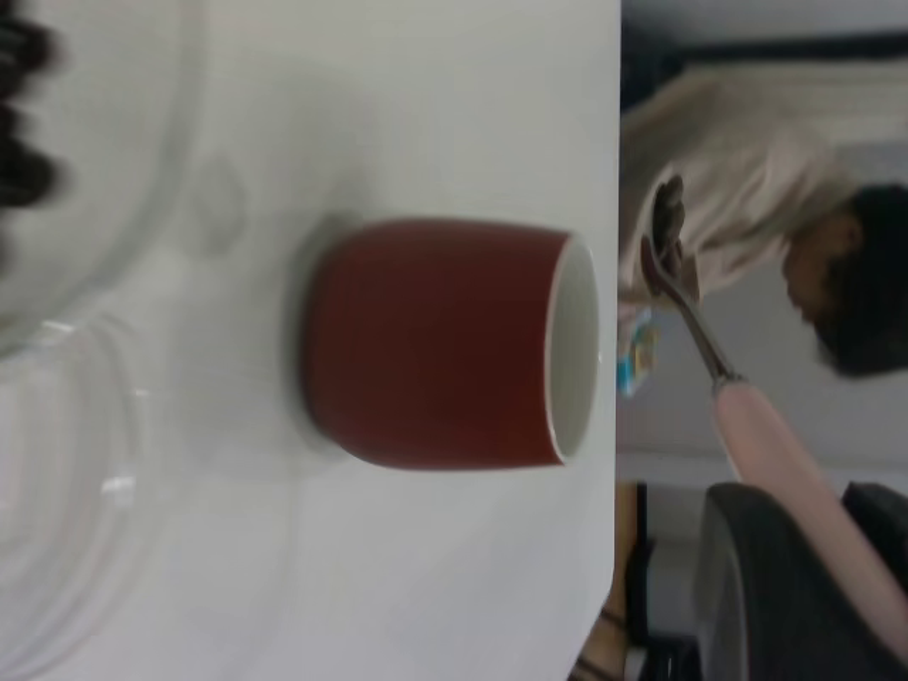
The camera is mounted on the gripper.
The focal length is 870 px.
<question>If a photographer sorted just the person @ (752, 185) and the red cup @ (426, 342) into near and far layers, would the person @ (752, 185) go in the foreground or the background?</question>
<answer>the background</answer>
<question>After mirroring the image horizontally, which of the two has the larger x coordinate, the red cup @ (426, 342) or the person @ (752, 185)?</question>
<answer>the red cup</answer>
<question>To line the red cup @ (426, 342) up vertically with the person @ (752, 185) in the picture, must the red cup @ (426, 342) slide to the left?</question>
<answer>no</answer>
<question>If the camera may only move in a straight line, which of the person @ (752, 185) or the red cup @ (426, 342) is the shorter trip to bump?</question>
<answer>the red cup</answer>
